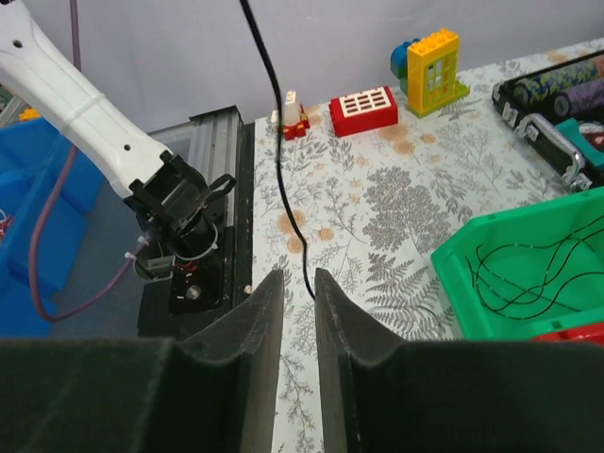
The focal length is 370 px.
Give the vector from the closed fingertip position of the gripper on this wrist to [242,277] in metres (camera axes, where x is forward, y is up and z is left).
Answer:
(0.333, -0.042, 0.077)

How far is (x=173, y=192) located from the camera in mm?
407

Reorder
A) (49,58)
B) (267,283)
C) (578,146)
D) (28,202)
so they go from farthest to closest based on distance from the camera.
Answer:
(28,202), (578,146), (49,58), (267,283)

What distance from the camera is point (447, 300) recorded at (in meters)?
0.396

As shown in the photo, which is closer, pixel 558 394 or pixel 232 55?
pixel 558 394

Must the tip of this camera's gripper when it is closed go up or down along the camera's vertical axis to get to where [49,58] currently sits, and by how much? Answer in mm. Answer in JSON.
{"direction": "up", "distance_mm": 179}

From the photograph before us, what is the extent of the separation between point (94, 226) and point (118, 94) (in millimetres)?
251

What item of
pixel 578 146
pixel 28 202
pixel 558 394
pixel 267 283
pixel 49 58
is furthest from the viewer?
pixel 28 202

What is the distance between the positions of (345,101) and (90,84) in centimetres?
36.7

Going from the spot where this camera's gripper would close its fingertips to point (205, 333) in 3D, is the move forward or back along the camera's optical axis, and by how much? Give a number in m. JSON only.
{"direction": "back", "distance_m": 0.065}

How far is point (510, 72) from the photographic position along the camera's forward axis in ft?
1.974

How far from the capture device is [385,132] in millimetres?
578

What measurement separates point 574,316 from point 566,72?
1.277 ft

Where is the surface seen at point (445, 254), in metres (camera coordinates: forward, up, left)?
(0.380, -0.024, -0.148)

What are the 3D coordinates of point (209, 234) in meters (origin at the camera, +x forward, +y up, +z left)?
(0.489, -0.005, 0.122)

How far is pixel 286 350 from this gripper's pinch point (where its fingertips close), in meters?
0.276

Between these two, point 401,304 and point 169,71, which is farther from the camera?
point 169,71

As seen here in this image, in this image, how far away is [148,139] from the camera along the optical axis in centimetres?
39.6

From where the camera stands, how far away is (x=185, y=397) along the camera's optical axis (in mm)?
37

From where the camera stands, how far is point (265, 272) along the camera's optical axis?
469 millimetres

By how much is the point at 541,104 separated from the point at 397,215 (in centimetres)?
26.3

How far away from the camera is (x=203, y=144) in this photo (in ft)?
2.194

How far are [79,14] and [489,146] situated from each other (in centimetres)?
64.6

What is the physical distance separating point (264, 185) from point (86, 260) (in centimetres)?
29.2

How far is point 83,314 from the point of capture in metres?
0.495

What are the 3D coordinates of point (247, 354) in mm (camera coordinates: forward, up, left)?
(66, -22, 10)
